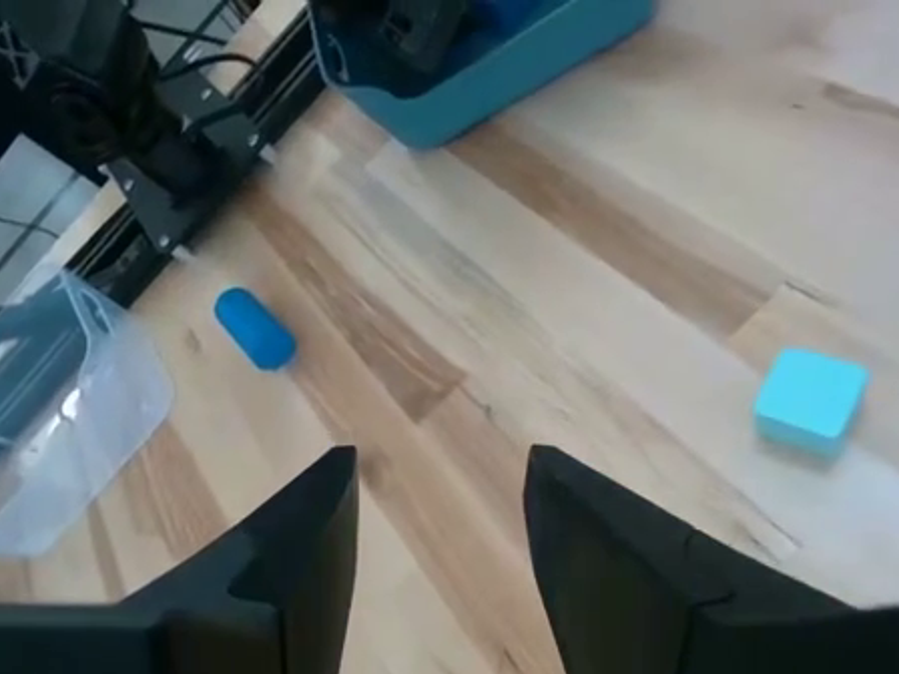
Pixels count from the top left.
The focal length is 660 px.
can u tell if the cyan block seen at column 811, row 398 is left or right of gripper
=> Confirmed: right.
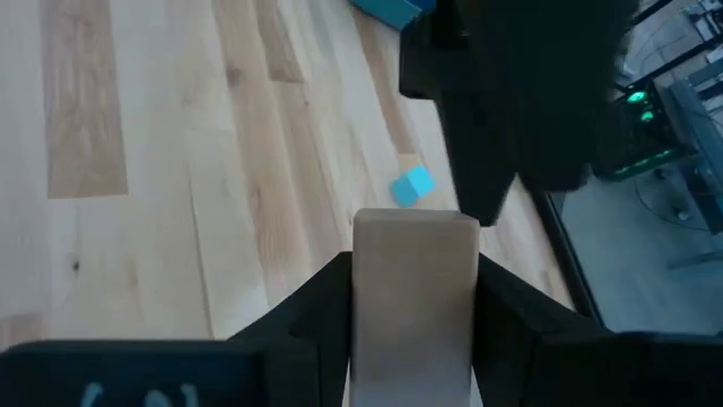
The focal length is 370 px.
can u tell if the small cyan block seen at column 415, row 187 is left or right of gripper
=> Confirmed: right.
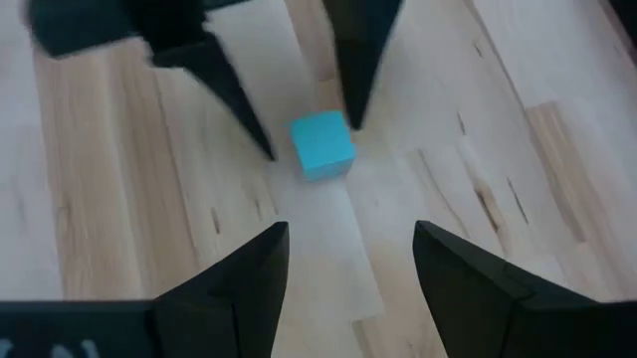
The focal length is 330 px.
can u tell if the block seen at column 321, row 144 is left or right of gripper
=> Confirmed: left.
